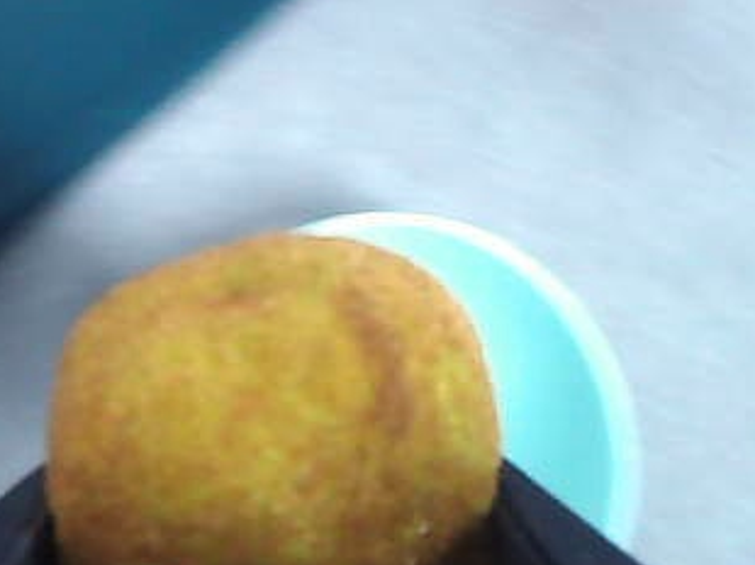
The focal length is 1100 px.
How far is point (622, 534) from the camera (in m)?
0.319
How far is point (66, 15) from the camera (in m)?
0.354
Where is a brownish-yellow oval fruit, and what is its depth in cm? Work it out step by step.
Pixel: (271, 463)
Edges: (57, 523), (483, 523)
Span in pixels = 483 - 57 = 426 px
Real span ~ 4.2 cm
Distance = focal length * real span / span in pixels = 1100 * 4.2 / 426 = 10.8 cm
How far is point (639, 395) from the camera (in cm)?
35.7
